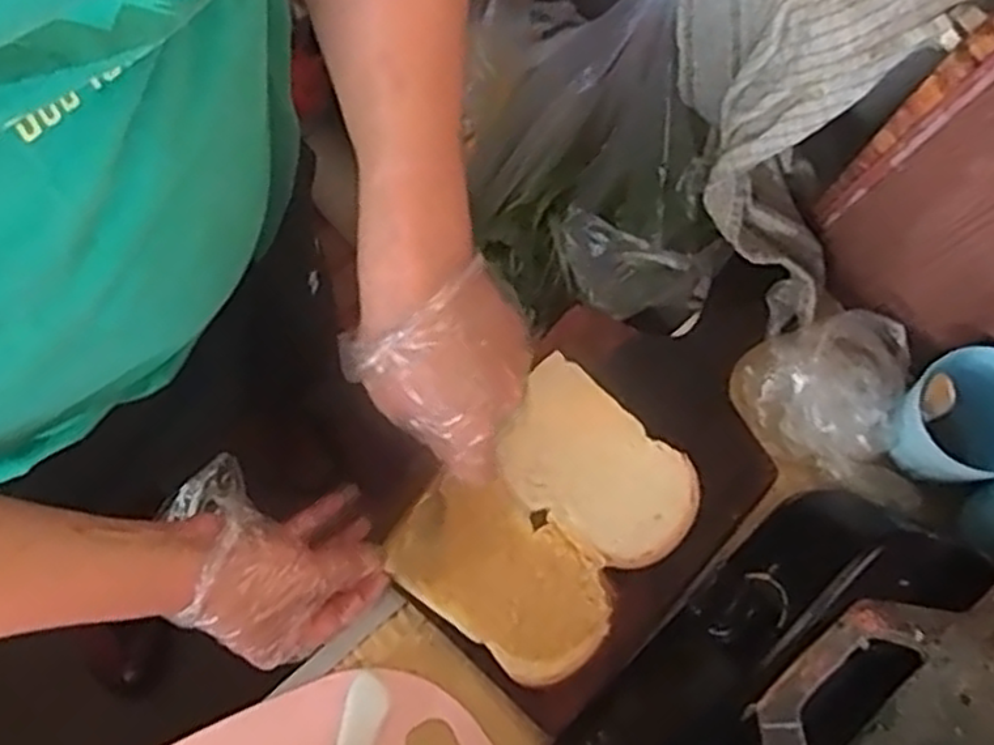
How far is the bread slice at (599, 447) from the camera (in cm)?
55.5
